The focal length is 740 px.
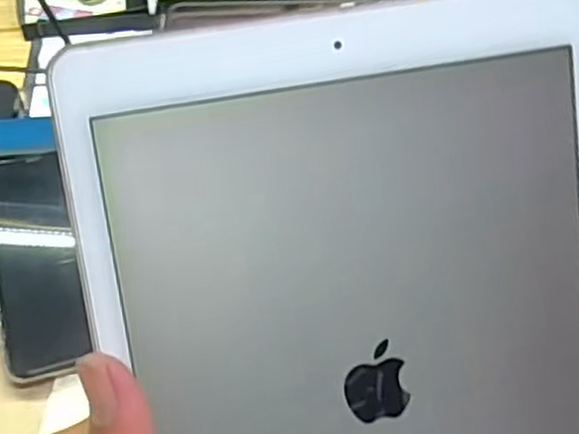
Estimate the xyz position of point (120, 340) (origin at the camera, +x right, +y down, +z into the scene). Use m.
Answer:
(-0.050, 0.036, 0.214)

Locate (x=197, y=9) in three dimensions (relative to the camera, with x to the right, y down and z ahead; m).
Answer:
(-0.062, -0.139, 0.488)

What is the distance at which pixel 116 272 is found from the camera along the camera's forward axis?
21.1 centimetres

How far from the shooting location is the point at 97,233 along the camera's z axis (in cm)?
20.7

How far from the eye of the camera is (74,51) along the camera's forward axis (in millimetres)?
198

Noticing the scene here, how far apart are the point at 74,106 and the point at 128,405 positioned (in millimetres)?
85

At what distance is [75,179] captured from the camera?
0.203 metres

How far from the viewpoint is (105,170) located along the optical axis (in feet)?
0.679

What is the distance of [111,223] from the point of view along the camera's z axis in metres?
0.210

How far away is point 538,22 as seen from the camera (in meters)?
0.238

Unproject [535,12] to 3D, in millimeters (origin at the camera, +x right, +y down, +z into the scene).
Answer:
(76, -63, 237)

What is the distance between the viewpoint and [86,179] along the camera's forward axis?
204 mm

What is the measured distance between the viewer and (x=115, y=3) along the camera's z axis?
0.582m
